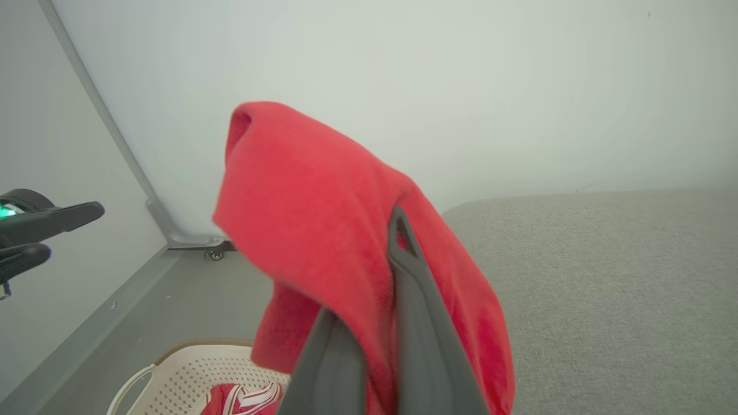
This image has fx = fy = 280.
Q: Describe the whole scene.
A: A gripper with gray fingers holds a red cloth in the middle of the view. Below and to the left is a pale perforated basket with red and white fabric in it, and part of another dark gripper shows at the left edge. Behind them are a gray textured surface and plain whitish walls.
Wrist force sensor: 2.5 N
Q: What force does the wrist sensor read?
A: The wrist force sensor reads 2.5 N.
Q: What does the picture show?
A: A gray gripper holds up a piece of red fabric, with a light-colored basket and a gray surface behind it.
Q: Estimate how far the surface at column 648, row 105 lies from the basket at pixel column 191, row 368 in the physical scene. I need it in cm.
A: 112.8cm.
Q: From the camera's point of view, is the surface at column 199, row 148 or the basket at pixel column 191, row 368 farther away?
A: The surface at column 199, row 148.
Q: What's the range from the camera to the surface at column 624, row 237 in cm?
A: 35.7cm.
